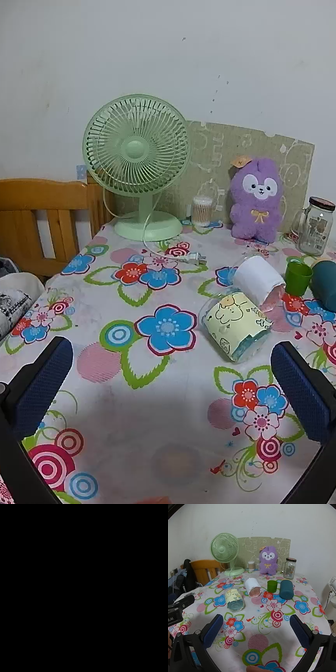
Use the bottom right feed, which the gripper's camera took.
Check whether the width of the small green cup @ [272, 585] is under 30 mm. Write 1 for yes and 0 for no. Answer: 0
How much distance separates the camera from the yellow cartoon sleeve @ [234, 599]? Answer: The distance between the lens and the yellow cartoon sleeve @ [234, 599] is 258 mm.
